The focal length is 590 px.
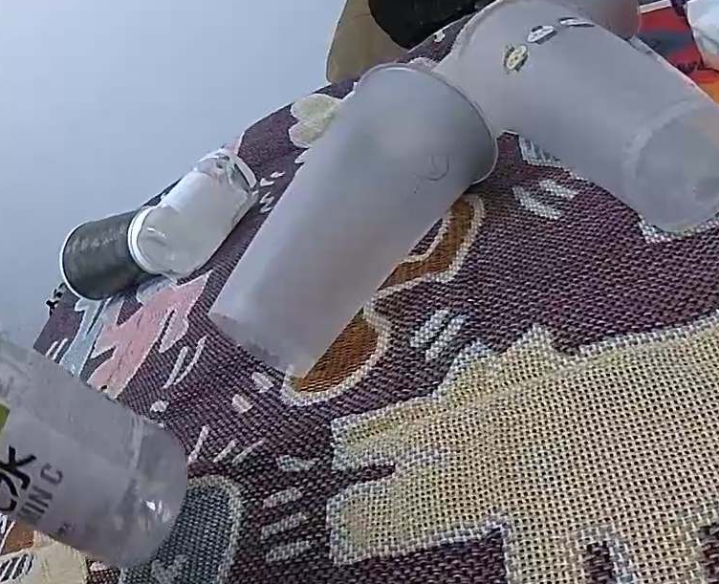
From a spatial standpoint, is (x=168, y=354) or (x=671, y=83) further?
(x=168, y=354)

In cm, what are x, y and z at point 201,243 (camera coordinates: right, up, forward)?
(-13.1, 4.5, 48.0)

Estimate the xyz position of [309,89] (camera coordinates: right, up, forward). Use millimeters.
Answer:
(-172, 665, 1833)

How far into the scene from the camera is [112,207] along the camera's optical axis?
6.929 feet

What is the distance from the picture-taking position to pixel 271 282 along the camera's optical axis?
0.835 feet

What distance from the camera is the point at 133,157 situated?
6.519ft

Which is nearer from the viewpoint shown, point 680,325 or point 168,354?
point 680,325

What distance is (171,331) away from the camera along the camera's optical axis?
42.1 centimetres

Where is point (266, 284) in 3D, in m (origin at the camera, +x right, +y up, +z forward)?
(-0.040, 0.004, 0.254)

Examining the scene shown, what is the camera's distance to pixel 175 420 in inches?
12.41

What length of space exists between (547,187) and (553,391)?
142 mm

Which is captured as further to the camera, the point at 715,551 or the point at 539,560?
the point at 539,560

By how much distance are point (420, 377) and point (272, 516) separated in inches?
3.14

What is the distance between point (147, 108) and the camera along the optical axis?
1.88 m

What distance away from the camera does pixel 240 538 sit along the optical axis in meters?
0.21

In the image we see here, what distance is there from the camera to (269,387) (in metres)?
0.28

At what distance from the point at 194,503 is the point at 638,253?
22.0 centimetres

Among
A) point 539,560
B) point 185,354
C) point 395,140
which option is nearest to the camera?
point 539,560

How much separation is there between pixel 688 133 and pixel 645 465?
0.12 metres

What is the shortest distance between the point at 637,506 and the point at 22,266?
264.9cm

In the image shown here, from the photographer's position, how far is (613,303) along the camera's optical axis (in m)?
0.20

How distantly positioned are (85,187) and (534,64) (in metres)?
2.15

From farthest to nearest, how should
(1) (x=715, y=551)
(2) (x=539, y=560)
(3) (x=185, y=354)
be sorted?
(3) (x=185, y=354) > (2) (x=539, y=560) > (1) (x=715, y=551)
